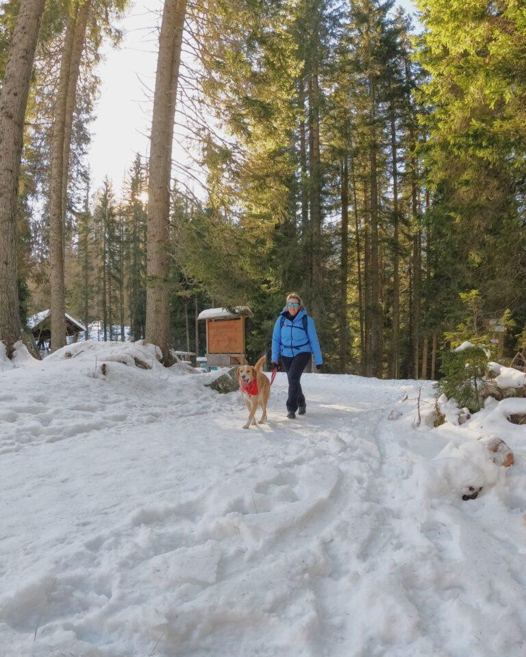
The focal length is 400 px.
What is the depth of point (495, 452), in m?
3.234
